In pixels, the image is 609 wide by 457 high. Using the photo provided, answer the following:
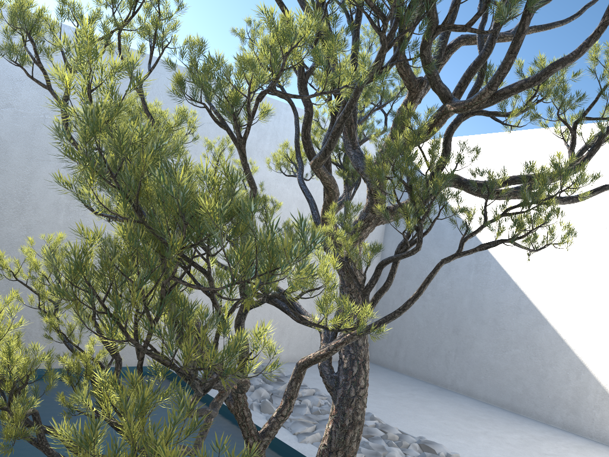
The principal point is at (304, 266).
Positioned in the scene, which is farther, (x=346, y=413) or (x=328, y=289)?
(x=346, y=413)

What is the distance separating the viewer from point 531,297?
16.5 ft

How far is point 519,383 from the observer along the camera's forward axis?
504cm

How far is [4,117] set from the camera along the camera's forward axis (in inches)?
156

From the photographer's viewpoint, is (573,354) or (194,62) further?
(573,354)

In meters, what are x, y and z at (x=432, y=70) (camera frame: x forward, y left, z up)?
(1.55, -0.38, 0.58)

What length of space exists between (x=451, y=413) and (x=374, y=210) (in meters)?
3.10

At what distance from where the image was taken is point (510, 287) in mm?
5201

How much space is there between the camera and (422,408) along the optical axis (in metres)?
4.74

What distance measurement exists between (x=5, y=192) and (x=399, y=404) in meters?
3.69

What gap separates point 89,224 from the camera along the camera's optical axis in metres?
4.41

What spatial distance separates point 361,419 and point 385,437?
164 centimetres

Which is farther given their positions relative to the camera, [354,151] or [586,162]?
[354,151]

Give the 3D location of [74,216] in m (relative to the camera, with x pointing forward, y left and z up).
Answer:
(4.33, 1.90, 0.41)

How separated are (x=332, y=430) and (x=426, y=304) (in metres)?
3.93

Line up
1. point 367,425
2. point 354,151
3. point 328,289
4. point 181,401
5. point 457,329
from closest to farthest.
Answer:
1. point 181,401
2. point 328,289
3. point 354,151
4. point 367,425
5. point 457,329

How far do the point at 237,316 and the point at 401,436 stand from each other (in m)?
2.73

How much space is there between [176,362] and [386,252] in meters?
5.84

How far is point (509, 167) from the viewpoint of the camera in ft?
17.5

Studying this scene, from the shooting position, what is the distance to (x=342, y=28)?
1.78m

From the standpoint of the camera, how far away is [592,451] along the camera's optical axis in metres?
4.15

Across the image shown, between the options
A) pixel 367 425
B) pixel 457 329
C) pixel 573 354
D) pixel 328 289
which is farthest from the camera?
pixel 457 329

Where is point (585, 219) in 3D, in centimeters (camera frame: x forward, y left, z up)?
(470, -251, 42)
